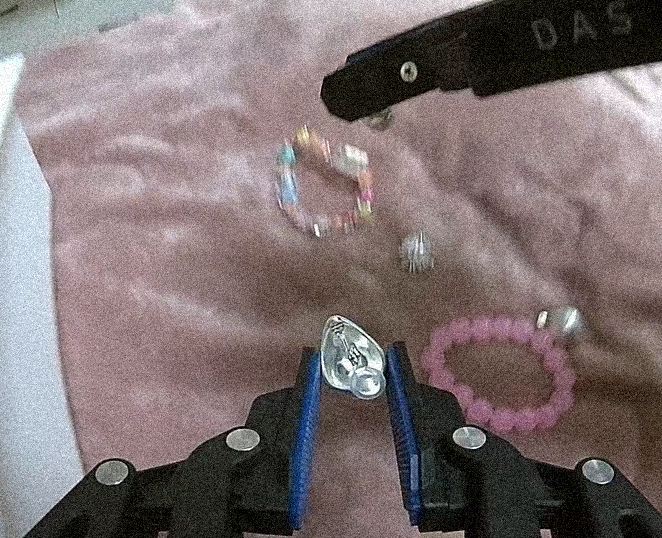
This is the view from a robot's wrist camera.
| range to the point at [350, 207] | 251 mm. |
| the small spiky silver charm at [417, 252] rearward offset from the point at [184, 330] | 38 mm. |
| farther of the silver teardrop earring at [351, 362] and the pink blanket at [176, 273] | The pink blanket. |
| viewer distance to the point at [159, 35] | 336 mm. |
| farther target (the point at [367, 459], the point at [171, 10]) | The point at [171, 10]. |
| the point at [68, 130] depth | 263 mm. |
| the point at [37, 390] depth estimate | 139 mm. |
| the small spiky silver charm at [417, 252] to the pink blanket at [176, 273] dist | 131 mm. |
